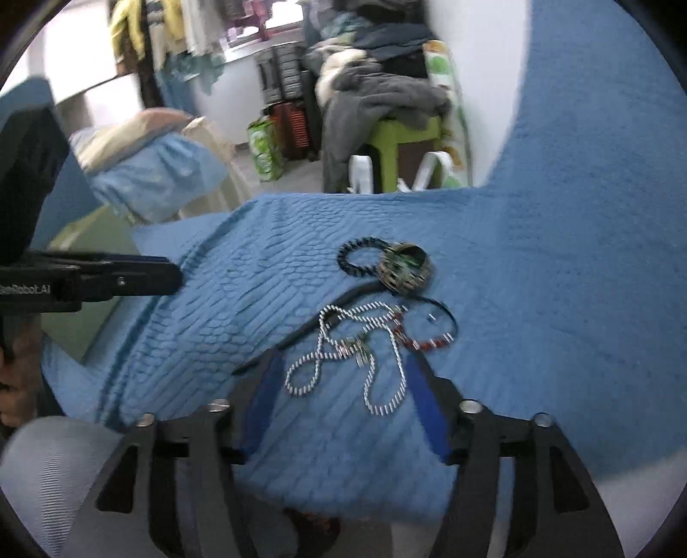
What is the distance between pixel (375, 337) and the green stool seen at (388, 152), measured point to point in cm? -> about 55.3 cm
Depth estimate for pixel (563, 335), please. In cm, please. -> about 14.0 cm
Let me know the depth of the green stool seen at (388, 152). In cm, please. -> about 59.0 cm
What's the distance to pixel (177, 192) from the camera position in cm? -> about 59.8 cm
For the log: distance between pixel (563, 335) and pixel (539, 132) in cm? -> about 18.6 cm
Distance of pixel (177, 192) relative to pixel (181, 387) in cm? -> about 64.0 cm
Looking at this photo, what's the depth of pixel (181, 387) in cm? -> about 17.1 cm
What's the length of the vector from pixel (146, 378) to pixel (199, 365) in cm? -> about 5.9 cm
